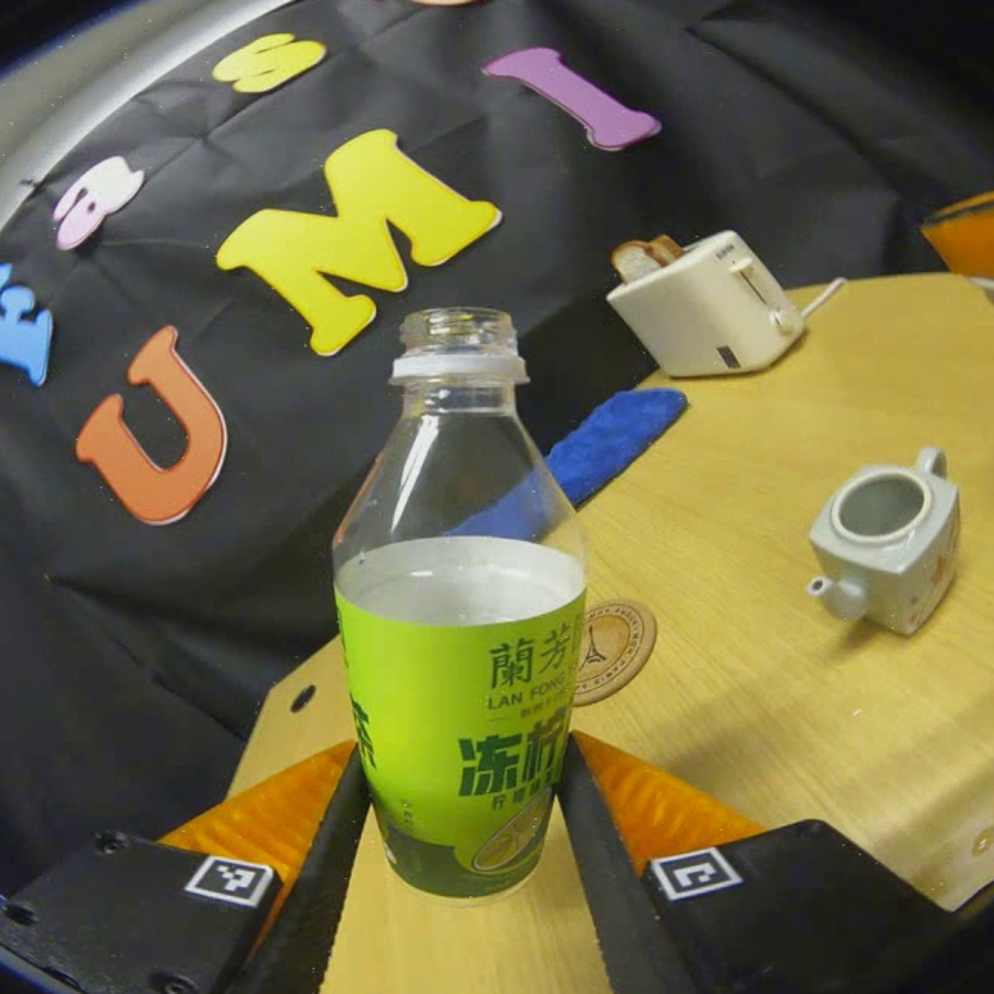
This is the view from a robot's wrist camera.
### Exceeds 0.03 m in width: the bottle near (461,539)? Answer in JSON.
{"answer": true}

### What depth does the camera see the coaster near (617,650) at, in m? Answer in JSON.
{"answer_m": 0.281}

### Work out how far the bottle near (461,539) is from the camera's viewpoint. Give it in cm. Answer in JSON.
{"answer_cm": 9.6}

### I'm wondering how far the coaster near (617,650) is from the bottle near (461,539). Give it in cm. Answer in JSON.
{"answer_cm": 22.1}

